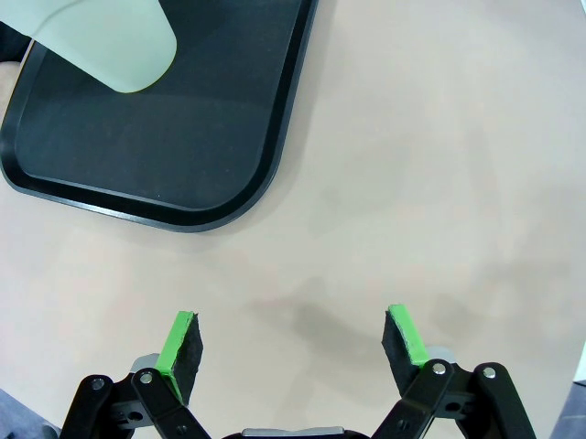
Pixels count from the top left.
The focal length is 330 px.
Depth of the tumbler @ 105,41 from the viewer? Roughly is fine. 15 cm.
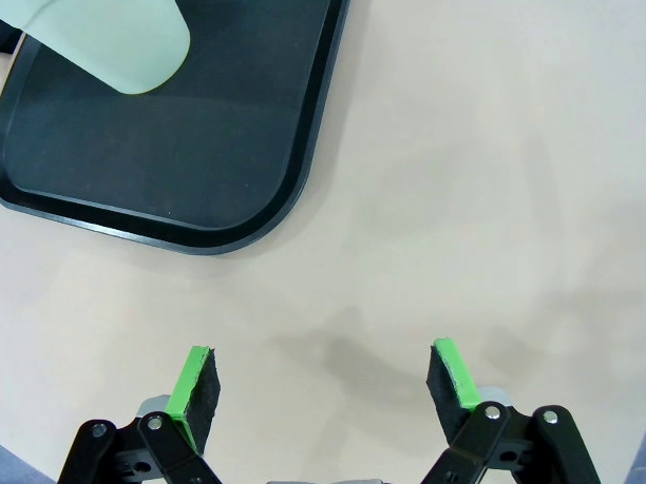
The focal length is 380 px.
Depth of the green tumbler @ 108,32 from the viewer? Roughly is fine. 14 cm.
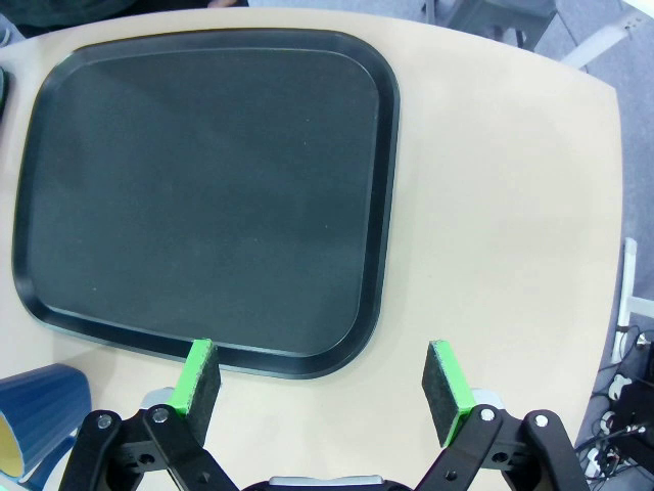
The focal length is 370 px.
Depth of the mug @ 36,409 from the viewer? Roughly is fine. 20 cm.
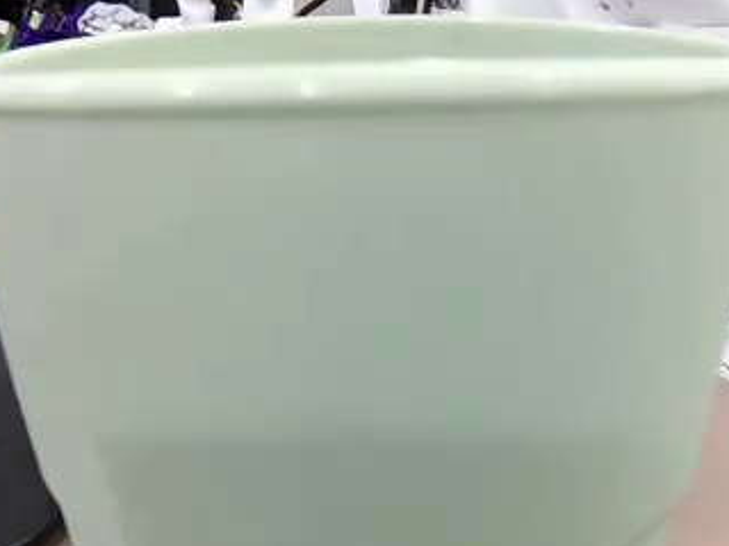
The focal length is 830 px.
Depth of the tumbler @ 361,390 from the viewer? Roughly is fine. 6 cm.
